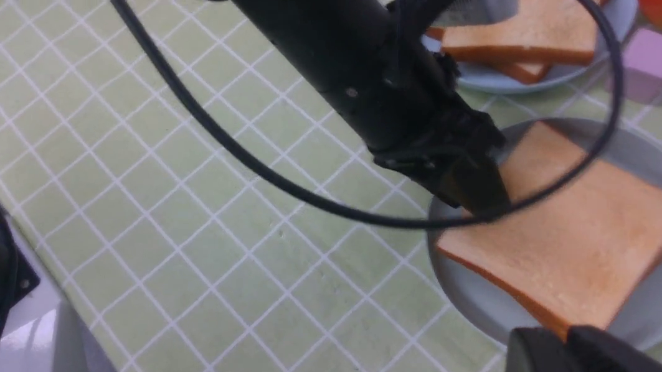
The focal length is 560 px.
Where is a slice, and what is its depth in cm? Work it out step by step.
Position in the image: (548, 35)
Edge pixels: (445, 30), (597, 32)
Apparent span = √((597 - 445)² + (32 - 30)²) = 152 px
Real span ≈ 11.2 cm
Distance from the camera = focal length · real span / apparent span = 560 · 11.2 / 152 = 41.3 cm
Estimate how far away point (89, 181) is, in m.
0.51
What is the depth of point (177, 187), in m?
0.49
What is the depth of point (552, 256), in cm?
36.1
